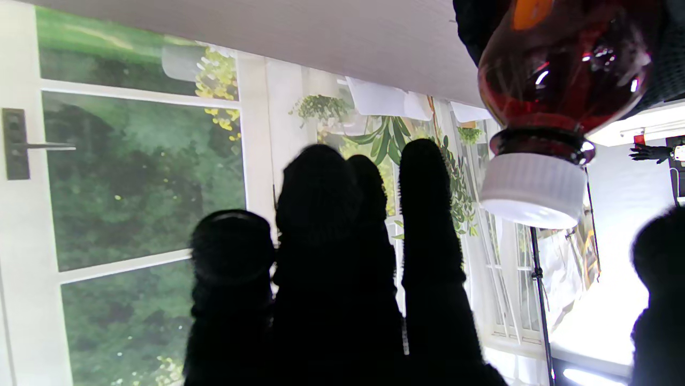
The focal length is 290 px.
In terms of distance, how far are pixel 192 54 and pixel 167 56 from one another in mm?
32

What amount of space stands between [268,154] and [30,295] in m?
0.316

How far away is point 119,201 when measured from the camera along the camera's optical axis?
1.147ft

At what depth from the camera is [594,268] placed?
7.991ft

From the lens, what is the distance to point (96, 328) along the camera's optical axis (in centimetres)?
33.4

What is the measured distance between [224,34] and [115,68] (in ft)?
0.449

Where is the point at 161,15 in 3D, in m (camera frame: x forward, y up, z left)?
(0.342, 0.207, 0.223)

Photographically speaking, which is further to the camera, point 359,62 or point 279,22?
point 359,62

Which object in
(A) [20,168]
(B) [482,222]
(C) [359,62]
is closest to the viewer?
(A) [20,168]

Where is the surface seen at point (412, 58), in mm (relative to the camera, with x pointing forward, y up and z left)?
(526, 238, -113)

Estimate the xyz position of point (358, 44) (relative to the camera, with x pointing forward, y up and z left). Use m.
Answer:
(0.457, 0.228, -0.013)

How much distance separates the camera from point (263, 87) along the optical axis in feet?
1.534

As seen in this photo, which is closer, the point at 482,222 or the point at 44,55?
the point at 44,55

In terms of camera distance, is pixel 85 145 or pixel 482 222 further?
pixel 482 222

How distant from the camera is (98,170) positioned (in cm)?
33.7

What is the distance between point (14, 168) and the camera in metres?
0.293

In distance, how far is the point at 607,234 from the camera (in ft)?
8.306

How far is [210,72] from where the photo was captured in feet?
1.377

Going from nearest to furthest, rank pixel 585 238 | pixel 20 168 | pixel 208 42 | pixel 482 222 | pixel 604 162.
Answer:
1. pixel 20 168
2. pixel 208 42
3. pixel 482 222
4. pixel 585 238
5. pixel 604 162

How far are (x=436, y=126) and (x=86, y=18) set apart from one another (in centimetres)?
71.0

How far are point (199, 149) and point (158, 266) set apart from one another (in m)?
0.163

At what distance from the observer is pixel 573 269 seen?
2017 millimetres

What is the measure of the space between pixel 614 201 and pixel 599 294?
2.852ft
